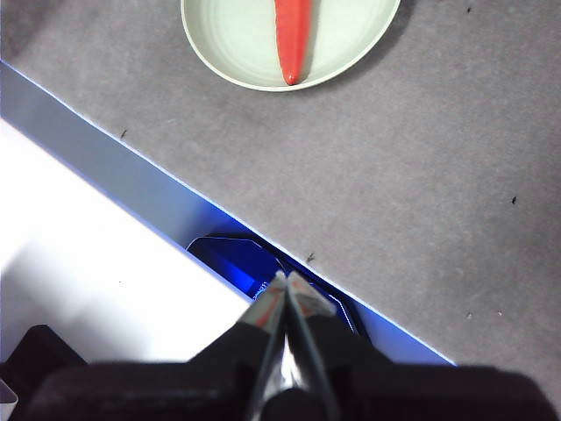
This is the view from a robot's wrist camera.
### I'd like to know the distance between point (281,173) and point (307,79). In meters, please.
about 0.085 metres

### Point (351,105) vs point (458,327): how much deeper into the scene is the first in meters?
about 0.047 metres

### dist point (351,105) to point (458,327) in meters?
about 0.198 metres

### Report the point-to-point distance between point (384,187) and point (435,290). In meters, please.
about 0.090 metres

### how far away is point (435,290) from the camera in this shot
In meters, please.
about 0.304 metres

